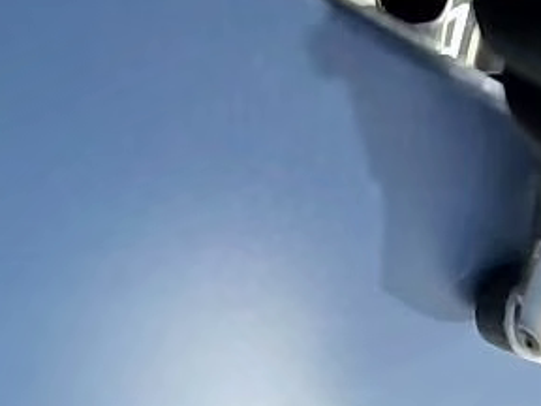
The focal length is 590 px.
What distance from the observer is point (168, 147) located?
82mm

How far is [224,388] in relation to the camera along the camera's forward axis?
0.367ft

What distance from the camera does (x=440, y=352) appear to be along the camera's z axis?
0.407 feet

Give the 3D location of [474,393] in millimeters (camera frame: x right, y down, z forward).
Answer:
(51, 48, 138)

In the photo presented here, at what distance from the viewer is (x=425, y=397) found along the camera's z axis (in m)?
0.133

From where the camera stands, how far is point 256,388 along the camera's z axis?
11.5cm

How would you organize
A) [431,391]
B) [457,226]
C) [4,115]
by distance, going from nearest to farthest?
[4,115]
[457,226]
[431,391]

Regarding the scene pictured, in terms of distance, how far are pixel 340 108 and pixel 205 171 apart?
2.1 centimetres

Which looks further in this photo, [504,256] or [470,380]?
[470,380]

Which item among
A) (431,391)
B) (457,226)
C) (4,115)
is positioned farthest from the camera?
(431,391)

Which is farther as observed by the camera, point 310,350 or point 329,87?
point 310,350

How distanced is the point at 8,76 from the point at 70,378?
0.049 metres

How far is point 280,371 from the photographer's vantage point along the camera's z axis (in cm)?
11.4

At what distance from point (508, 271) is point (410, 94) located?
47 millimetres

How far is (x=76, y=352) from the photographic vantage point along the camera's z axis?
0.312ft

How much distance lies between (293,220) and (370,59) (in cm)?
2.8

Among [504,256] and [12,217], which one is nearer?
[12,217]

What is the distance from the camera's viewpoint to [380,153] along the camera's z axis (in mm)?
89

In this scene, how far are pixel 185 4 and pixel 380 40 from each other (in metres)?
0.025

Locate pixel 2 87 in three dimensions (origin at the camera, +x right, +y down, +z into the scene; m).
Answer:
(-0.030, -0.013, 0.074)

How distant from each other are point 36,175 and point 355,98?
42mm

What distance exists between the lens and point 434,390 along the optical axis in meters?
0.132

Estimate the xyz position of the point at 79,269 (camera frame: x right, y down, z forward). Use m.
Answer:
(-0.026, 0.010, 0.087)
